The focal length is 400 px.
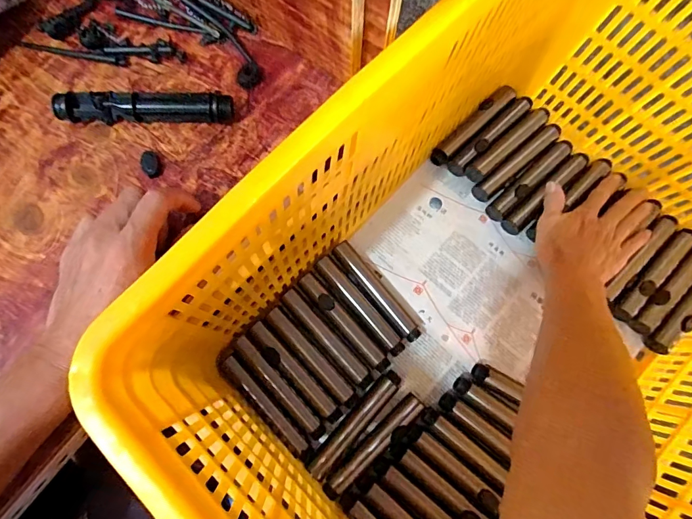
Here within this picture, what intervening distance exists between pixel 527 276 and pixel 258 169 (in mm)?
428

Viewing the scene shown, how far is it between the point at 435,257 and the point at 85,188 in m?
0.411

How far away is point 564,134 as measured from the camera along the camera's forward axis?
0.595 meters

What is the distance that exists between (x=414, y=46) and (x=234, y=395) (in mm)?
399

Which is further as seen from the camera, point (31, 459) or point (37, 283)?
point (37, 283)

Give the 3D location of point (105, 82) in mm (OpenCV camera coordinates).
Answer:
(-213, -157, 335)

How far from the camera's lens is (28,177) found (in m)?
0.313

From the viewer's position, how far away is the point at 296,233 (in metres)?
0.380

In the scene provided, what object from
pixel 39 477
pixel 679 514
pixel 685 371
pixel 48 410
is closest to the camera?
pixel 48 410

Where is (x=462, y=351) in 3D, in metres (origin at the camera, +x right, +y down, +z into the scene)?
(0.142, 0.116, 0.527)

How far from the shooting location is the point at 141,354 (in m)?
0.264

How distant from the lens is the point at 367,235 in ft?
1.804

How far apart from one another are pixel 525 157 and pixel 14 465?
625mm

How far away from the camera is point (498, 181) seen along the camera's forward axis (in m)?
0.563

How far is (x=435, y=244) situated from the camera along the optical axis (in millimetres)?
555

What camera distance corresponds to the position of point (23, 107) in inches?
12.78

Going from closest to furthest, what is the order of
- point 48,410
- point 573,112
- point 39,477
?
point 48,410
point 39,477
point 573,112

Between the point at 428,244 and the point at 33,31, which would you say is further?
the point at 428,244

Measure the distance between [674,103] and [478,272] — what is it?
0.269 m

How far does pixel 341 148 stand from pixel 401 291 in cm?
27.7

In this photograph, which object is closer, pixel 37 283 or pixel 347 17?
pixel 347 17

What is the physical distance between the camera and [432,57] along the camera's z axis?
30.6 centimetres

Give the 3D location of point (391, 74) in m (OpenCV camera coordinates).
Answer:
(0.029, -0.124, 0.276)
